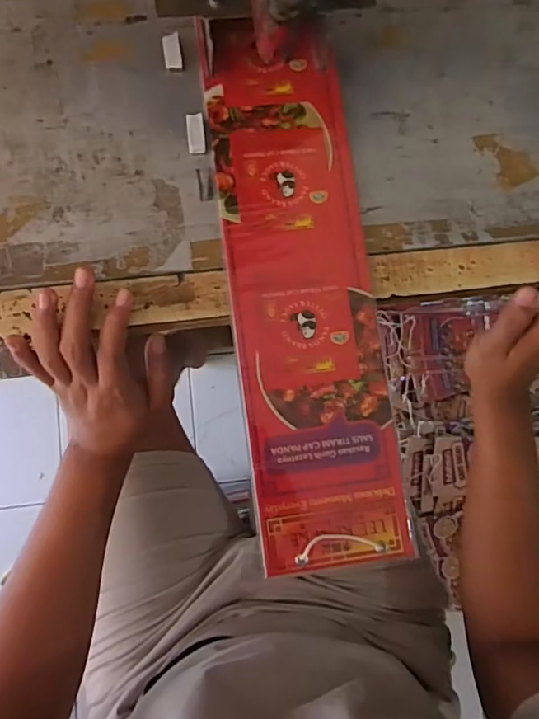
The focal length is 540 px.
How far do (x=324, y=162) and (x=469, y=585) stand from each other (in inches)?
16.18

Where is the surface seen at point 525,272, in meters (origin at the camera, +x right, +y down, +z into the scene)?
(0.199, -0.068, 0.420)

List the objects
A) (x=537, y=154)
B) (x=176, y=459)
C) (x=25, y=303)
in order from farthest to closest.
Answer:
1. (x=176, y=459)
2. (x=537, y=154)
3. (x=25, y=303)

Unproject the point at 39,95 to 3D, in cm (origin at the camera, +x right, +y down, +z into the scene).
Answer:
(-16.9, -19.5, 39.8)

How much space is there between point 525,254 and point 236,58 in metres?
0.269

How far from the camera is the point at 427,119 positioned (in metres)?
0.421

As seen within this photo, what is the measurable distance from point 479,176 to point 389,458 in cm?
23.0

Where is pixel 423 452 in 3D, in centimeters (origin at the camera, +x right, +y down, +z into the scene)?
(32.2, 19.4, 112.9)

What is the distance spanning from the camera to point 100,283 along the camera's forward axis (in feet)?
1.265

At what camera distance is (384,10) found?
1.407 feet

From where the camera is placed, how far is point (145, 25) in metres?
0.410

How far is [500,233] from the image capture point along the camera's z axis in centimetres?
41.8

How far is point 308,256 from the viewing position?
1.303ft

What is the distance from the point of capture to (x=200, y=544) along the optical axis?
0.599m

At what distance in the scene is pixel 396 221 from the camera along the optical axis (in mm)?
411

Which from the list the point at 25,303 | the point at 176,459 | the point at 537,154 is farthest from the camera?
the point at 176,459

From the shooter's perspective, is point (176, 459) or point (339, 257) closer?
point (339, 257)

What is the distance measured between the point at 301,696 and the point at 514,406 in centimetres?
29.8

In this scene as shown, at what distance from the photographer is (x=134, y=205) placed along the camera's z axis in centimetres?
39.4

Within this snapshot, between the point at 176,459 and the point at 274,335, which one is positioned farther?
the point at 176,459

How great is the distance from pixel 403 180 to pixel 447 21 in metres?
0.143

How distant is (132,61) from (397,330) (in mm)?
948
